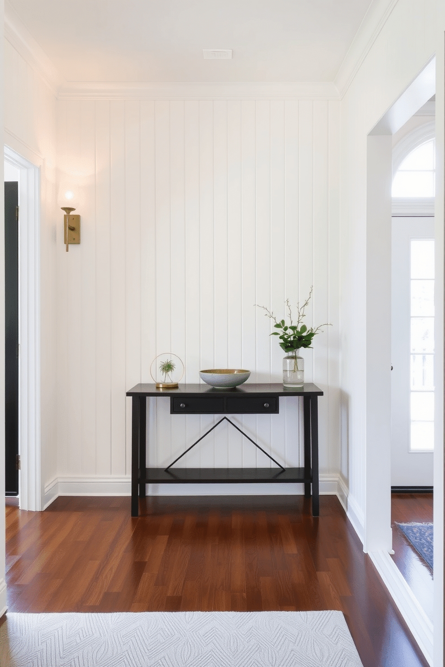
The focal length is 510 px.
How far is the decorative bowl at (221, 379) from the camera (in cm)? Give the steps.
Endpoints: (199, 374), (250, 374)
Actual size ≈ 33.2 cm
Size in pixels = 250 − 199 = 51 px
Depth = focal length × actual size / size in pixels = 510 × 33.2 / 51 = 332.0 cm
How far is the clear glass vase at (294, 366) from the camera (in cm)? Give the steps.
Endpoints: (294, 350), (294, 387)
Actual size ≈ 24.7 cm
Size in pixels = 387 − 350 = 37 px
Depth = focal length × actual size / size in pixels = 510 × 24.7 / 37 = 340.5 cm
